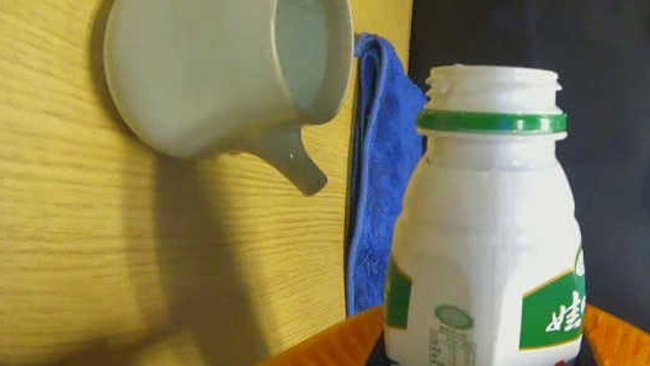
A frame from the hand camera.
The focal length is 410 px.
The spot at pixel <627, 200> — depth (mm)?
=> Around 358 millimetres.
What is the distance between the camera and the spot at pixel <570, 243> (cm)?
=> Roughly 7.9 centimetres.
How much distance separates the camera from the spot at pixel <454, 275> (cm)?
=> Depth: 8.3 centimetres.
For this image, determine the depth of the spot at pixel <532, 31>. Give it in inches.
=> Around 16.3 inches.
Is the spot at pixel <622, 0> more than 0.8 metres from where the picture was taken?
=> Nope
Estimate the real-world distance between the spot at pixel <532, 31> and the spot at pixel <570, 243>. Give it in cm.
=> Roughly 45.7 centimetres.
